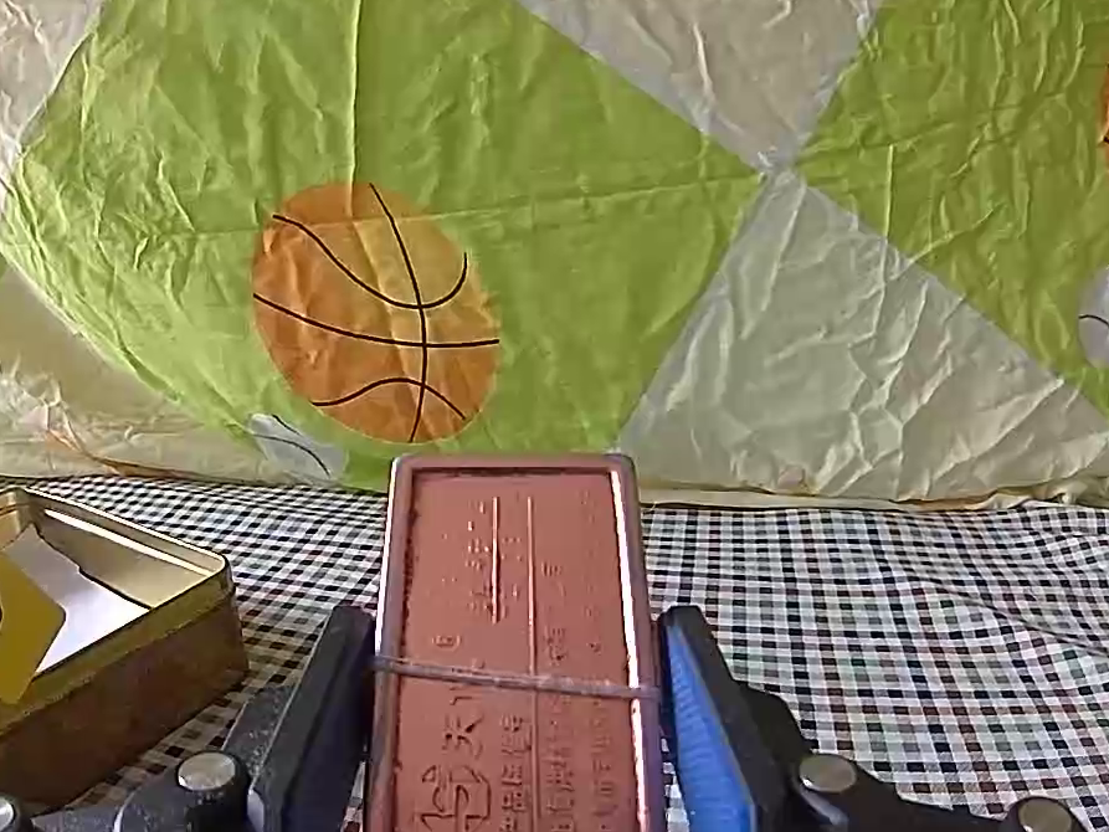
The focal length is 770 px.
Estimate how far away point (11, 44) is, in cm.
42.1
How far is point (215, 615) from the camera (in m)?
0.290
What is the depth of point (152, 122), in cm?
43.1
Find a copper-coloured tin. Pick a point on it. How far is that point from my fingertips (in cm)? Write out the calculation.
Where the fingertips would meet: at (517, 638), depth ≈ 12.9 cm
Copper-coloured tin: at (518, 673), depth ≈ 10.7 cm
Ahead = object depth - fingertip depth = 10.7 - 12.9 = -2.2 cm
Right of the fingertips ≈ 0.0 cm
Down from the fingertips ≈ -0.1 cm
Distance = sqrt(ahead^2 + right^2 + down^2) = sqrt((-2.2)^2 + 0.0^2 + (-0.1)^2) = 2.2 cm
